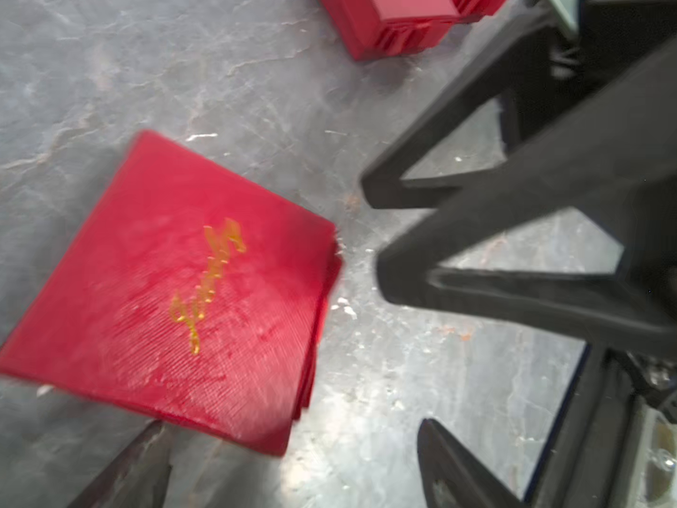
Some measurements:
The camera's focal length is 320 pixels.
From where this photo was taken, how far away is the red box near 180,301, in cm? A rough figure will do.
10cm.
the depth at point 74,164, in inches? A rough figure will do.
5in.
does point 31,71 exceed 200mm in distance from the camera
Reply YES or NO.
NO.
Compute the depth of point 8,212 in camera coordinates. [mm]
105mm.
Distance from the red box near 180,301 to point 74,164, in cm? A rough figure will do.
8cm.
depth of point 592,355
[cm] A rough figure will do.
26cm.
